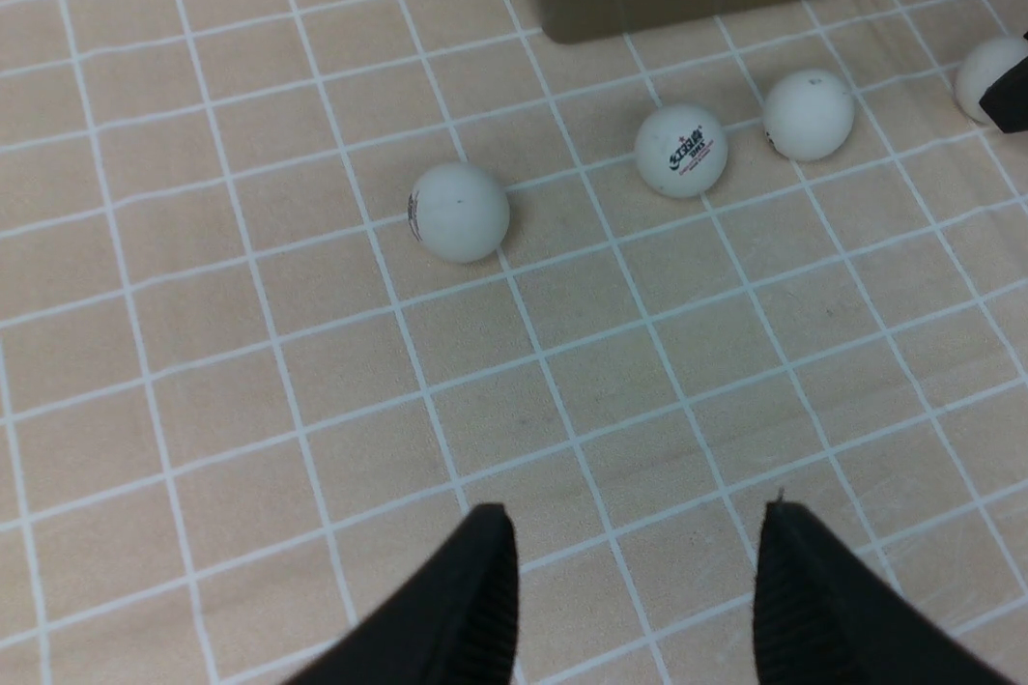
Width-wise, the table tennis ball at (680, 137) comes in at 3.9 centimeters.
